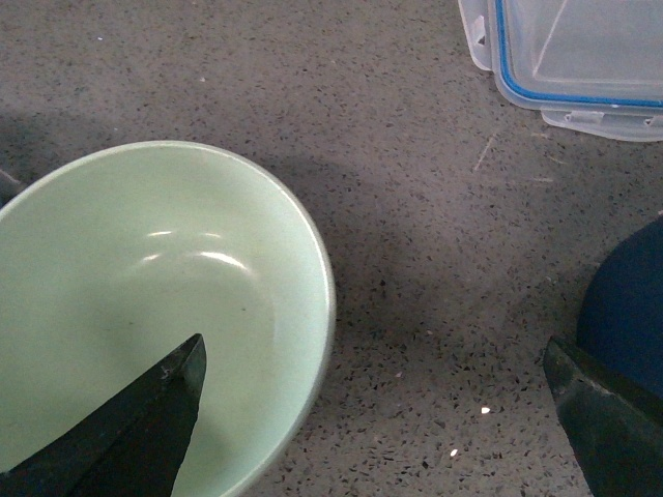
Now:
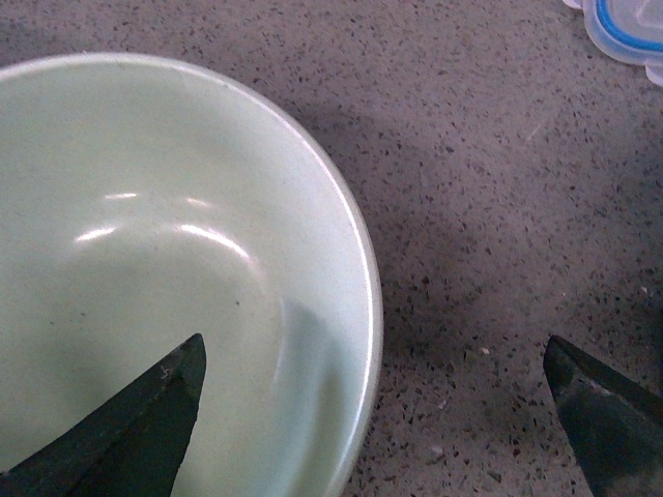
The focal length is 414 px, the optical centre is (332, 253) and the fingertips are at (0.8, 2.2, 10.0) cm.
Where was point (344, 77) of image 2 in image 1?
[314, 134]
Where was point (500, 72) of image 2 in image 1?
[434, 122]
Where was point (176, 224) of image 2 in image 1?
[198, 252]
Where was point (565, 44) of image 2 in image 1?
[483, 96]
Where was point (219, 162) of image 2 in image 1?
[226, 206]
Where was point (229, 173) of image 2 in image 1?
[234, 214]
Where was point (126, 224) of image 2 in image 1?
[161, 254]
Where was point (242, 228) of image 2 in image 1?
[245, 252]
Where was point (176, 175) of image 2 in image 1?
[197, 217]
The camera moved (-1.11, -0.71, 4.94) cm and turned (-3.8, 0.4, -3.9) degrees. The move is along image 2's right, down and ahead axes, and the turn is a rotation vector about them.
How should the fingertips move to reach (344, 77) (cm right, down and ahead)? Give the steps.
Same point in image 1: (314, 134)
Lens distortion: small
Without the rotation = (314, 134) rotated by (3.8, -0.4, 3.9) degrees = (320, 103)
Shift in y = 103 - 77 = 26 px
Pixels from centre = 103 - 253 = -150 px
Depth = (focal length × move down - pixels from centre × move ahead) / shift = (414 × (-0.71) - (-150) × 4.94) / 26 = (-293.94 - (-741)) / 26 = 447.06 / 26 = 17.2 cm
Right of the camera = (x - centre x) × depth / focal length = (344 - 332) × 17.2 / 414 = 0.5 cm
Down from the camera = (y - centre y) × depth / focal length = (77 - 253) × 17.2 / 414 = -7.3 cm
From the fingertips = (right, down, depth) - fingertips = (0.5, -7.3, 17.2) - (0.8, 2.2, 10.0) = (-0.3, -9.5, 7.2) cm
Would closing now pinch that exact spot? no
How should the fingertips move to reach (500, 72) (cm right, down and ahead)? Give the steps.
Same point in image 1: (434, 122)
Lens distortion: small
Without the rotation = (434, 122) rotated by (3.8, -0.4, 3.9) degrees = (443, 99)
Shift in x = 443 - 500 = -57 px
Pixels from centre = 443 - 332 = 111 px
Depth = (focal length × move right - pixels from centre × move ahead) / shift = (414 × (-1.11) - 111 × 4.94) / (-57) = (-459.54 - 548.34) / (-57) = -1007.88 / (-57) = 17.7 cm
Right of the camera = (x - centre x) × depth / focal length = (500 - 332) × 17.7 / 414 = 7.2 cm
Down from the camera = (y - centre y) × depth / focal length = (72 - 253) × 17.7 / 414 = -7.7 cm
From the fingertips = (right, down, depth) - fingertips = (7.2, -7.7, 17.7) - (0.8, 2.2, 10.0) = (6.4, -9.9, 7.7) cm
Would closing now pinch that exact spot? no
